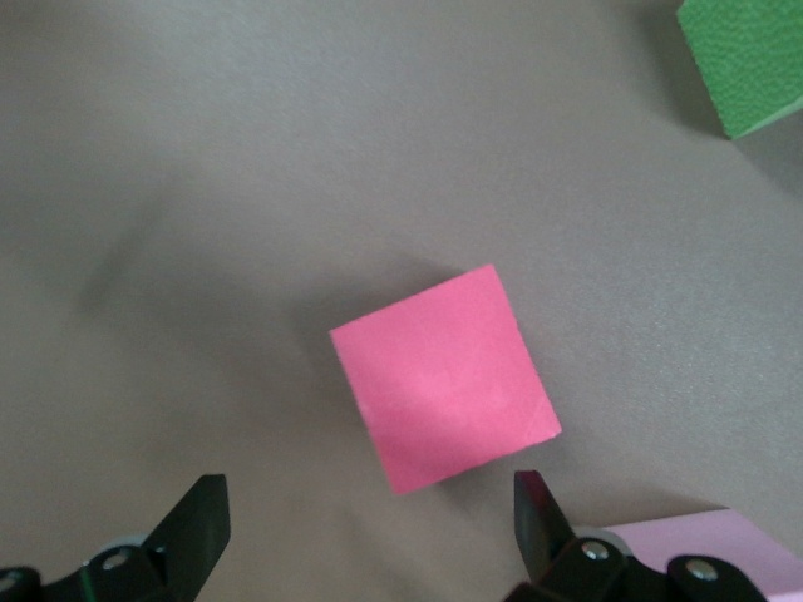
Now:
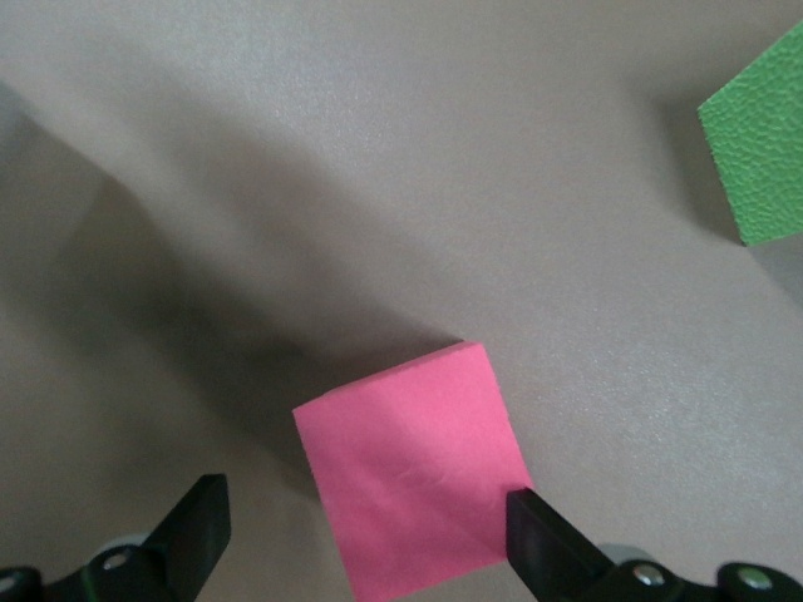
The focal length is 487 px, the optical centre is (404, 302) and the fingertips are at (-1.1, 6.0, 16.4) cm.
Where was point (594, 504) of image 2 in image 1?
[603, 390]
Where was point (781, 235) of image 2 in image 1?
[759, 121]
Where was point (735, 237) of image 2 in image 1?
[720, 132]
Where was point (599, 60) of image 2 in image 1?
out of view
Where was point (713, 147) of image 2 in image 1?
[693, 48]
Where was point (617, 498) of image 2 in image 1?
[624, 382]
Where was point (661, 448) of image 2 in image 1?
[662, 334]
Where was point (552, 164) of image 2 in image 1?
[541, 83]
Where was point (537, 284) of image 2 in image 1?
[535, 195]
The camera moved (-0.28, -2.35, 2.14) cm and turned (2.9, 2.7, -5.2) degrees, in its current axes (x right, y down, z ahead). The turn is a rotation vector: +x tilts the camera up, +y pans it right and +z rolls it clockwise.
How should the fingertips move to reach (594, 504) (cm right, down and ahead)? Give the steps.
Same point in image 1: (603, 390)
Lens distortion: small
Without the rotation = (603, 390) rotated by (-2.9, -2.7, 5.2) degrees = (569, 431)
Disparity in y = 431 - 504 = -73 px
Pixels from centre = 431 - 302 = 129 px
Depth = (focal length * move down - pixels from centre * move ahead) / disparity = (487 * (-2.35) - 129 * 2.14) / (-73) = (-1144.45 - 276.06) / (-73) = -1420.51 / (-73) = 19.5 cm
Right of the camera = (x - centre x) * depth / focal length = (594 - 404) * 19.5 / 487 = 7.6 cm
Down from the camera = (y - centre y) * depth / focal length = (504 - 302) * 19.5 / 487 = 8.1 cm
Offset = (right, down, depth) - fingertips = (7.6, 8.1, 19.5) - (-1.1, 6.0, 16.4) = (8.7, 2.1, 3.1) cm
Between the fingers? no
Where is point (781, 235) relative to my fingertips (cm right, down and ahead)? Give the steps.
Same point in image 1: (759, 121)
Lens distortion: small
Without the rotation = (759, 121) rotated by (-2.9, -2.7, 5.2) degrees = (733, 184)
Disparity in y = 184 - 235 = -51 px
Pixels from centre = 184 - 302 = -118 px
Depth = (focal length * move down - pixels from centre * move ahead) / disparity = (487 * (-2.35) - (-118) * 2.14) / (-51) = (-1144.45 - (-252.52)) / (-51) = -891.93 / (-51) = 17.5 cm
Right of the camera: about 13.7 cm
Down from the camera: about -2.5 cm
Offset = (right, down, depth) - fingertips = (13.7, -2.5, 17.5) - (-1.1, 6.0, 16.4) = (14.8, -8.5, 1.1) cm
Between the fingers? no
